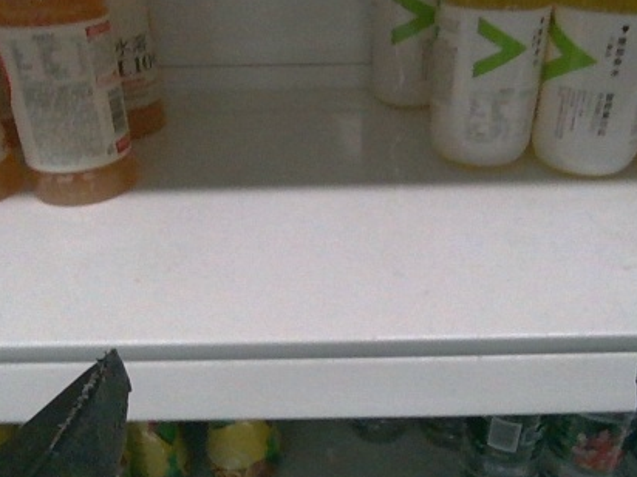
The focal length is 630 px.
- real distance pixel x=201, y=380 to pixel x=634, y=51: 28.9cm
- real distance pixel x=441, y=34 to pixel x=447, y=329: 20.2cm
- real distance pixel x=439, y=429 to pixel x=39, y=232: 40.2cm
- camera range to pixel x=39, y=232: 34.9cm
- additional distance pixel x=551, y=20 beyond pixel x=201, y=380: 9.6cm
